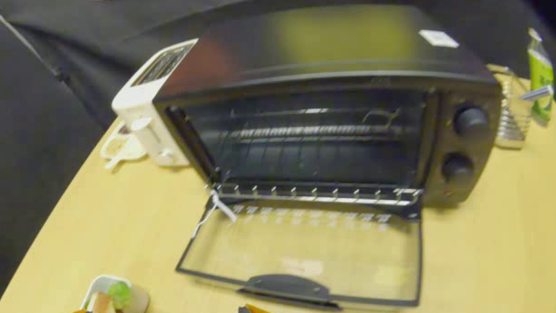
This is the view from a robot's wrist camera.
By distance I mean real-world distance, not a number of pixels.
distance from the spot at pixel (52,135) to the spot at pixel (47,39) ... 41.4 cm
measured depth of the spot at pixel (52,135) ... 85.0 cm
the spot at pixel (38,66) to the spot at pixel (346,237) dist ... 111.6 cm
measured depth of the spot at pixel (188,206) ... 41.8 cm
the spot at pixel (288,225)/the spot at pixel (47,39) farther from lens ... the spot at pixel (47,39)
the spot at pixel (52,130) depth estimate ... 85.1 cm
